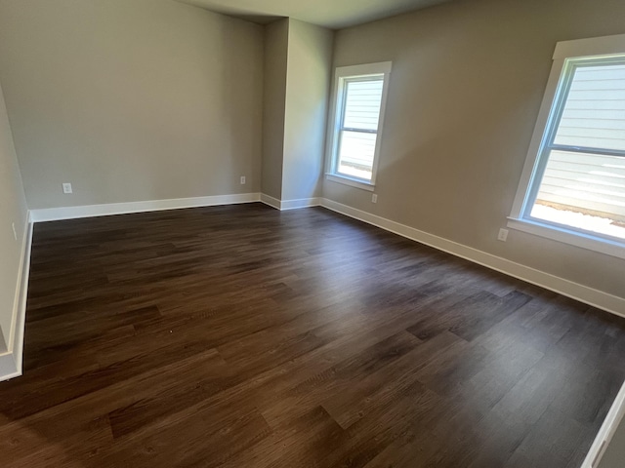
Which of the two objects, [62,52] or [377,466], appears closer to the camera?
[377,466]

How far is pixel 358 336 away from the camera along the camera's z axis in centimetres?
209

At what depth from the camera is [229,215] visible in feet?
14.8

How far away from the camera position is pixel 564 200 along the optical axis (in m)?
2.80

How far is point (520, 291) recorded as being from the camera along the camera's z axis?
9.44 feet

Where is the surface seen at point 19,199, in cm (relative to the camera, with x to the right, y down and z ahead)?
(-269, -32, 296)

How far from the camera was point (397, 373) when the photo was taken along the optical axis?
5.89 ft

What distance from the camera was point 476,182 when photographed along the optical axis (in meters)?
3.37

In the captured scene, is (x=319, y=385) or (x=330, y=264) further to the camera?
(x=330, y=264)

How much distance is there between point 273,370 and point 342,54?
436 centimetres

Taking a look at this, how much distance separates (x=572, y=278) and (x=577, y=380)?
1.31 m

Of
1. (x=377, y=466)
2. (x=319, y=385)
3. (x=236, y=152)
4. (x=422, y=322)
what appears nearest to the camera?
(x=377, y=466)

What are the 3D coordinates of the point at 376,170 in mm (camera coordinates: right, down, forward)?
(872, -872, 4395)

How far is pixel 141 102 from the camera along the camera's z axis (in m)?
3.98

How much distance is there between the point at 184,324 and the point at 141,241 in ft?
5.57

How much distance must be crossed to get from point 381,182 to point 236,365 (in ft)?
10.7

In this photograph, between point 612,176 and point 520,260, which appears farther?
point 520,260

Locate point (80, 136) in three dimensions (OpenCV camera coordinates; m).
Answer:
(-2.69, -1.14, 3.73)

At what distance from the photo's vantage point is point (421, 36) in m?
3.61

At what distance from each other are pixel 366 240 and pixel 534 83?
7.19ft

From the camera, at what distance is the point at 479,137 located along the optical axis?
3.28 meters

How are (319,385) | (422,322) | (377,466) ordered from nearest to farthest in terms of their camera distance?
1. (377,466)
2. (319,385)
3. (422,322)

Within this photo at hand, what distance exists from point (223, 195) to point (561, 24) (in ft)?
14.2
